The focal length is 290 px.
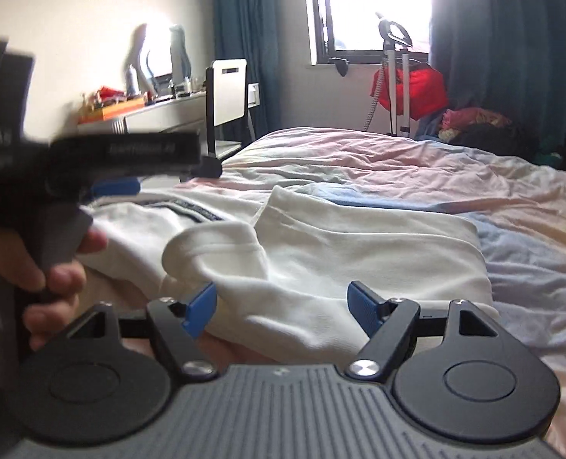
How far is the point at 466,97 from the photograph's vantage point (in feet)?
4.033

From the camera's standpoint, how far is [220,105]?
55.51 inches

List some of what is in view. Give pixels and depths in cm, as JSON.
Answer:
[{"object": "bed", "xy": [392, 164], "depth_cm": 60.4}]

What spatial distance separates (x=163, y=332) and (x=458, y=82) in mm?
1744

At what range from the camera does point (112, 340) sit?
0.061m

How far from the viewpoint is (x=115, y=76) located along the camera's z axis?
1254 millimetres

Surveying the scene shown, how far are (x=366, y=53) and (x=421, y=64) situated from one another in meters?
0.546

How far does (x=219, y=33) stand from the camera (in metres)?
1.754

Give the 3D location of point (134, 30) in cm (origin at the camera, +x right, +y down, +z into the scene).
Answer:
(-90.5, -119.8, 123.2)

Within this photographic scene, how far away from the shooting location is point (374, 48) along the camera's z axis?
5.075 ft

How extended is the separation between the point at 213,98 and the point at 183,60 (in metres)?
0.595

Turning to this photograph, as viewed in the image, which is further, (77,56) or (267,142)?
(77,56)

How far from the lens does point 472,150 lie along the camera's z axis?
0.615 m

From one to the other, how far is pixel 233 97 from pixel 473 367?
65.78 inches

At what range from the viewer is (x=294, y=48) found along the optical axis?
171.7cm

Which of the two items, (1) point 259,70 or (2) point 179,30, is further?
(1) point 259,70

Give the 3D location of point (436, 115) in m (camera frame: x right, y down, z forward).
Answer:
(0.829, -0.613, 1.291)

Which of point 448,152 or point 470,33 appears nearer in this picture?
point 448,152
